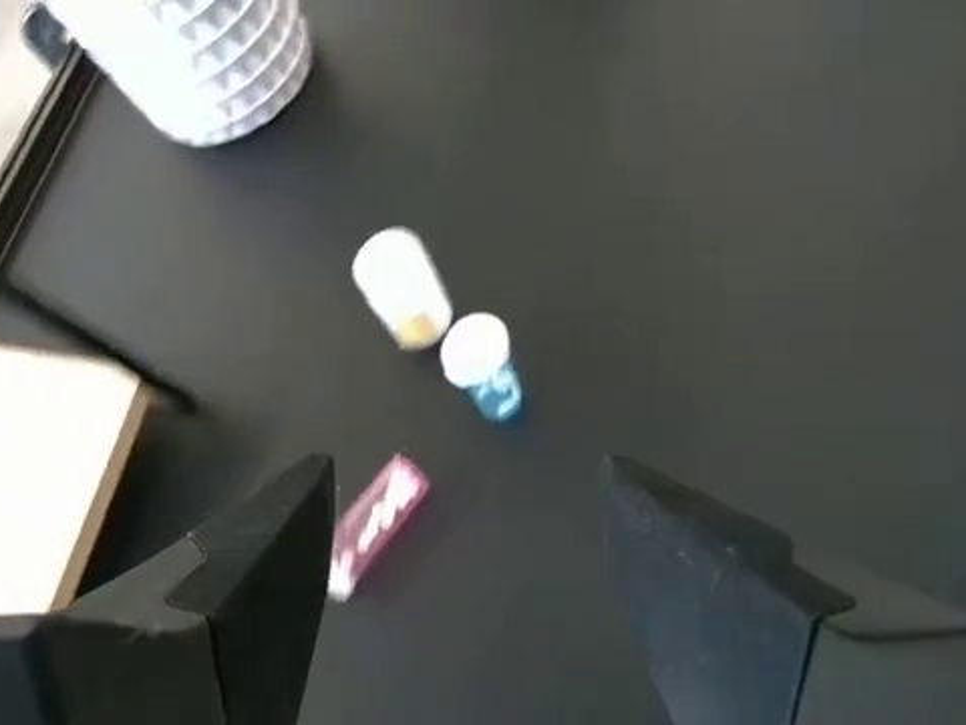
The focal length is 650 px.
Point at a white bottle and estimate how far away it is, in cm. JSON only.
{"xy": [393, 270], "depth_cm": 28.9}
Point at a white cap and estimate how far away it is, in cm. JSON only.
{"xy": [477, 345], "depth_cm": 26.3}
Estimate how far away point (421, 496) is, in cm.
29.7
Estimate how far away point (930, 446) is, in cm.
25.6
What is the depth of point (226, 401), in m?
0.362
